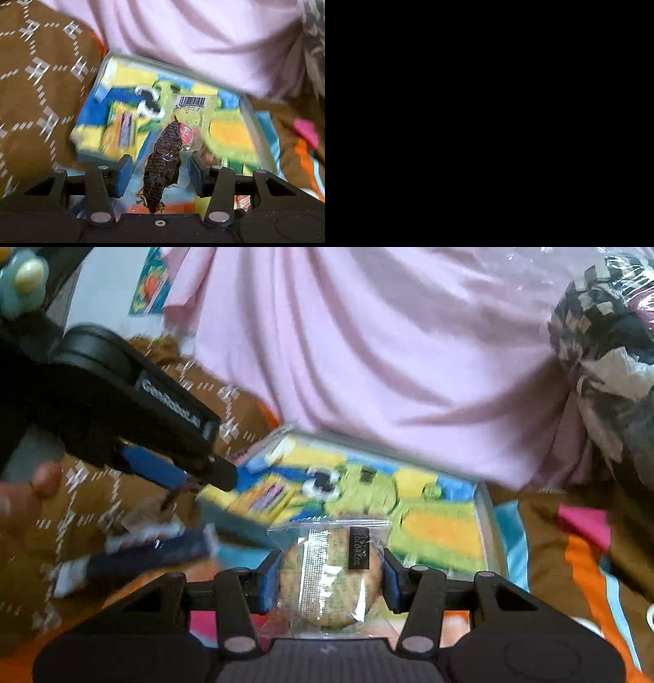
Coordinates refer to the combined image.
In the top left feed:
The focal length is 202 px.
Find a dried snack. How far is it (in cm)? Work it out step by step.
Pixel: (162, 165)
Opposite edges: (146, 161), (179, 169)
Apparent span = sqrt((179 - 146)^2 + (169 - 161)^2) = 34 px
Physical span ≈ 2.5 cm
Distance from the camera = focal length * physical span / apparent span = 202 * 2.5 / 34 = 14.9 cm
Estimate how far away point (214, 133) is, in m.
0.385
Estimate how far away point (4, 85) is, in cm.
19.1
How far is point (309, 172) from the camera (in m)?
0.351
